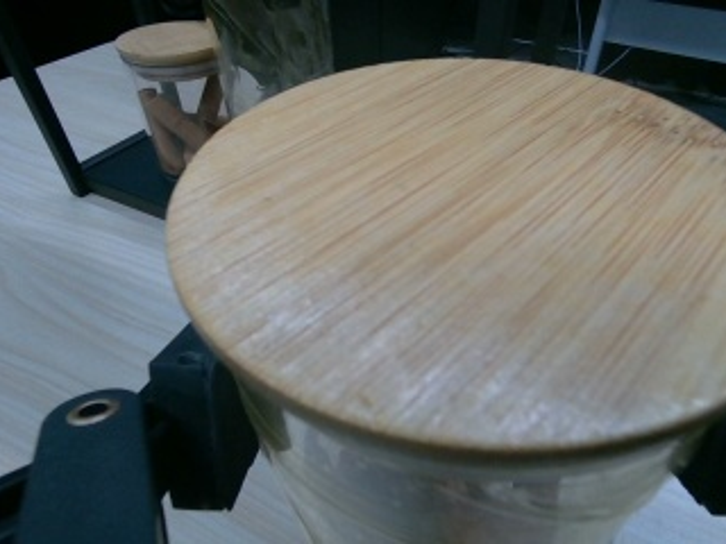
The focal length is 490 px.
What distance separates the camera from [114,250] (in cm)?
32.8

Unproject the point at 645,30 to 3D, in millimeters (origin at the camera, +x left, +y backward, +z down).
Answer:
(-945, -1566, -810)

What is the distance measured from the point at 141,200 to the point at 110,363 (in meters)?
0.129

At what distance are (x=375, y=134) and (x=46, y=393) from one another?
242 millimetres

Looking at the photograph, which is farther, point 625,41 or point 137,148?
point 625,41

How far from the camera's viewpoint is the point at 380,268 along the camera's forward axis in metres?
0.062

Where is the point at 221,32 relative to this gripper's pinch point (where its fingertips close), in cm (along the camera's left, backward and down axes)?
(9.0, -14.5, -12.9)

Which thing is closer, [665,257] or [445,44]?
[665,257]

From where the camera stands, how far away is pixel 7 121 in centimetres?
46.6

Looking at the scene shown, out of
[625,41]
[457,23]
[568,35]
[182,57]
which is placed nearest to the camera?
[182,57]

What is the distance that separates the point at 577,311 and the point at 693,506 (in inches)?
7.83

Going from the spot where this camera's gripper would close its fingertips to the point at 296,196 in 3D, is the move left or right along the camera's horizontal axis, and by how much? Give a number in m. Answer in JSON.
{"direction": "left", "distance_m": 0.028}

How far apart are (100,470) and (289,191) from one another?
0.044m

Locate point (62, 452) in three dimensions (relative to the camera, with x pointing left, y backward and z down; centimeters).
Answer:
(3.9, -6.7, 2.3)

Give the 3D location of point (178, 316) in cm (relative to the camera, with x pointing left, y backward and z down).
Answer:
(10.2, -28.3, 2.5)

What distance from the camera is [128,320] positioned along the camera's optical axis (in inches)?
11.16

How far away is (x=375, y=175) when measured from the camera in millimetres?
76

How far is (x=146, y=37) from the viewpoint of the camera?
0.310 metres

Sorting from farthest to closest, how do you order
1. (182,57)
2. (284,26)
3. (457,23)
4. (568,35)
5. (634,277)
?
(457,23)
(568,35)
(182,57)
(284,26)
(634,277)

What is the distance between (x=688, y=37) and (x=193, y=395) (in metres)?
1.977

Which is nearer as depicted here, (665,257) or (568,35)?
(665,257)

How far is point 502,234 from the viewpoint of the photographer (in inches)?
2.56

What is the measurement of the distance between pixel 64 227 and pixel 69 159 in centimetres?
4.8

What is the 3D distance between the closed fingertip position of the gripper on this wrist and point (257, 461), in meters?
0.146

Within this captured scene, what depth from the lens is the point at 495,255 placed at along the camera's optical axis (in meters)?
0.063

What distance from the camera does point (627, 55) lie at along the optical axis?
1.864 meters

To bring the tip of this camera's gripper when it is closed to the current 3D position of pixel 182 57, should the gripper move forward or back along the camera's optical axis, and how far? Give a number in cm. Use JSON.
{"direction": "forward", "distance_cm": 18.0}
